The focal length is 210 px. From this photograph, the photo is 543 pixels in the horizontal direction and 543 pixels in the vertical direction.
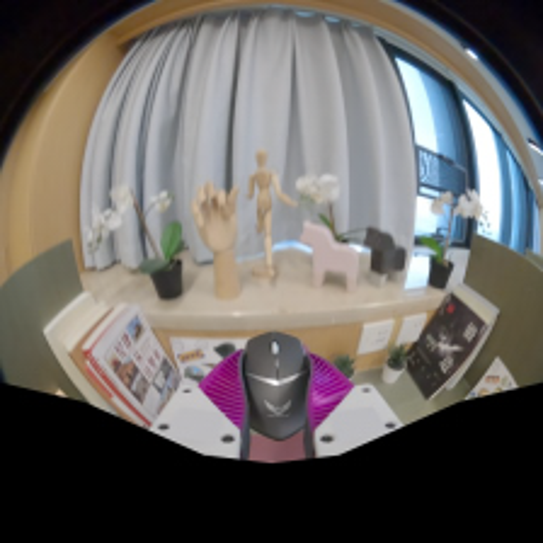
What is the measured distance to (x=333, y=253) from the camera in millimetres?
465

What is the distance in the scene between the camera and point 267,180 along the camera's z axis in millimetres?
483

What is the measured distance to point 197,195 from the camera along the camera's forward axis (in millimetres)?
374

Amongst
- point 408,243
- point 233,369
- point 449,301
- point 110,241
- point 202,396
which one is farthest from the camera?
point 408,243

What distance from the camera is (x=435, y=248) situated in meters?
0.451

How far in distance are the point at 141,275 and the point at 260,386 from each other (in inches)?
25.71

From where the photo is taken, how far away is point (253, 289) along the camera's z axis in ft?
1.671

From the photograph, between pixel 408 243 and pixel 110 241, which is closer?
pixel 110 241

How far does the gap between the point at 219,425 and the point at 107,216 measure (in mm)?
474

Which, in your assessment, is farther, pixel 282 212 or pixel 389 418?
pixel 282 212

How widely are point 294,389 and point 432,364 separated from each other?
515 millimetres

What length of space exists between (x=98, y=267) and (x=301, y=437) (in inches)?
35.35

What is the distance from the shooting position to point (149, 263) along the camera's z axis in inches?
14.67

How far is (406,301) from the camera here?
16.91 inches

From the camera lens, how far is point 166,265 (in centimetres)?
41.2

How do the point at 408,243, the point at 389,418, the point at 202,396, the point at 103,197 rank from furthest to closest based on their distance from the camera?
the point at 408,243
the point at 103,197
the point at 202,396
the point at 389,418

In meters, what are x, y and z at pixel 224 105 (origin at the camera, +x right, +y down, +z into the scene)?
(-0.165, -0.572, 0.551)

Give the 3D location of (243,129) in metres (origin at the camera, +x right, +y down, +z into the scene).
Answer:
(-0.095, -0.474, 0.594)

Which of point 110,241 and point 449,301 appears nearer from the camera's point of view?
point 449,301

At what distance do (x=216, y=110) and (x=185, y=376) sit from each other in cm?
80.5

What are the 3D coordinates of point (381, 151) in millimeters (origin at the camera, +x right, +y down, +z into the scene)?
(411, -446, 621)

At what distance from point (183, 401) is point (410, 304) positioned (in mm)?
518

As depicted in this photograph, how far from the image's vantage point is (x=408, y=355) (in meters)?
0.480
